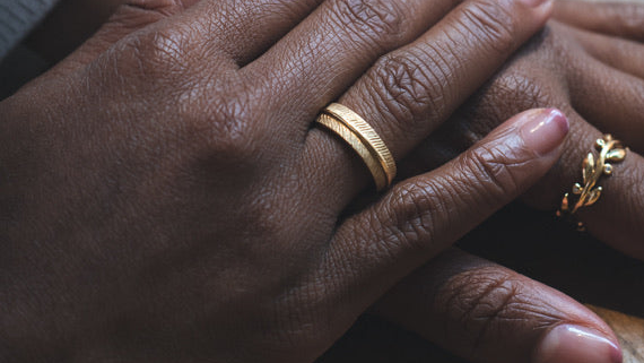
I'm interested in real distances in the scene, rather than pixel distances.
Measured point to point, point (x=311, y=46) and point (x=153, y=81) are 0.032 m apart.
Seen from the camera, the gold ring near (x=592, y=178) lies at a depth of 0.206 m.
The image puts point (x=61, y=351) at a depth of 0.174 m.
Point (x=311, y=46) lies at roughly 0.198 m from the camera.
